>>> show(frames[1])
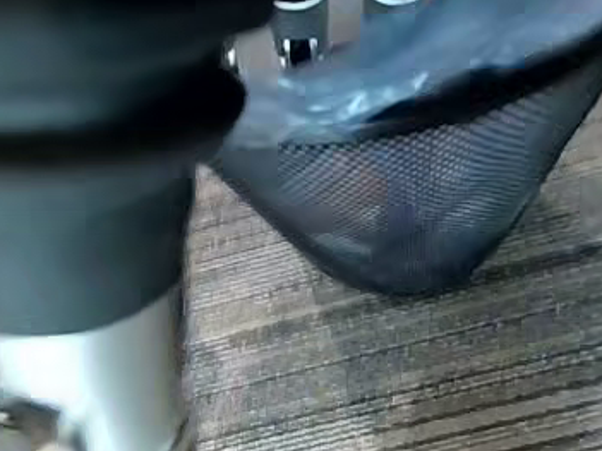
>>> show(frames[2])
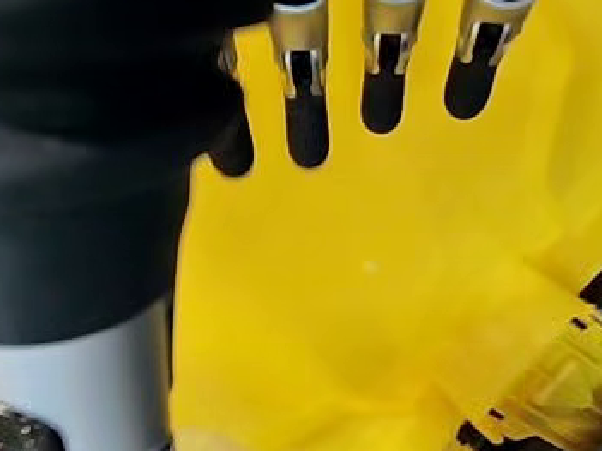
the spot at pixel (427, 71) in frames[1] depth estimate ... 14.4 centimetres
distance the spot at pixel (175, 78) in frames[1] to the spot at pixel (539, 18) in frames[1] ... 9.0 centimetres
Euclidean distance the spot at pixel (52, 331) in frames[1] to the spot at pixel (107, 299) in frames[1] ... 1.7 centimetres
